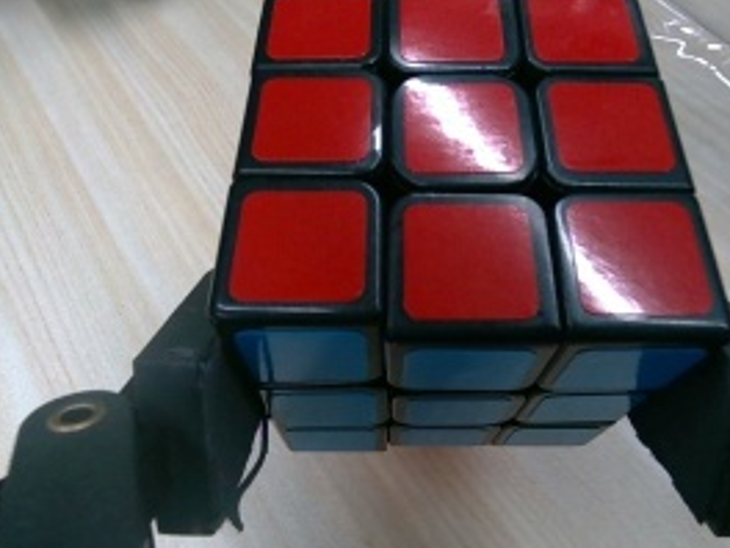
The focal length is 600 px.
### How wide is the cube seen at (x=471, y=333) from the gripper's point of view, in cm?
about 1.9cm

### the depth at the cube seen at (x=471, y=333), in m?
about 0.067m

